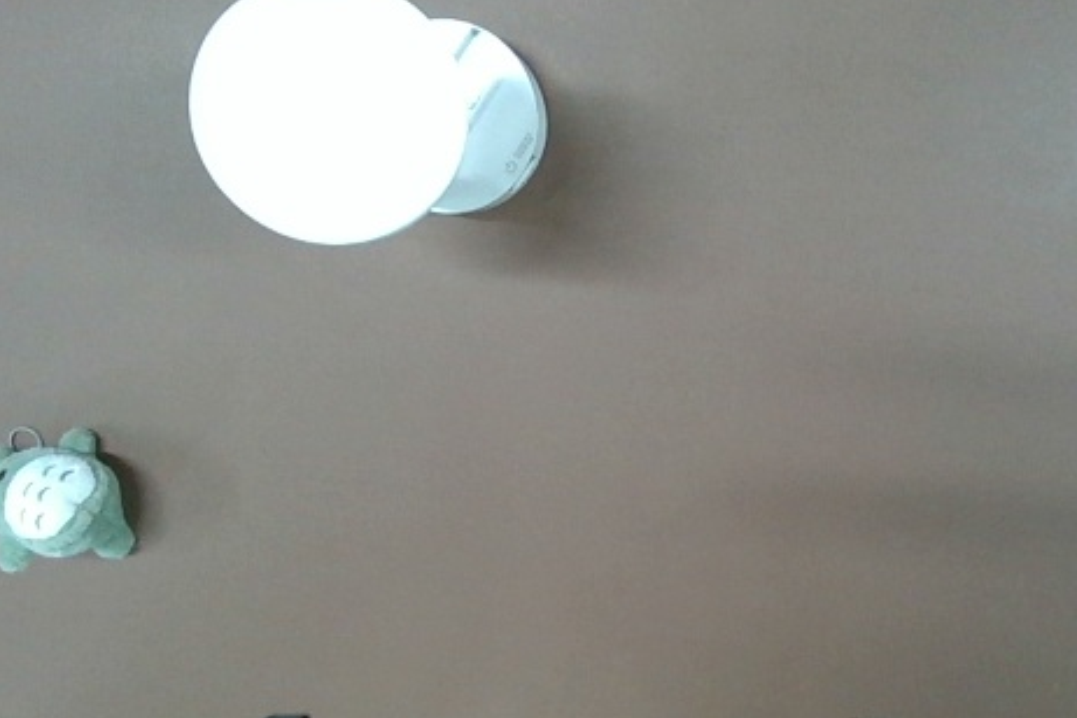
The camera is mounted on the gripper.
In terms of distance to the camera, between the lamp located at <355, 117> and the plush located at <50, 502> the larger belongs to the plush.
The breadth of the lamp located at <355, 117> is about 11.0 cm.
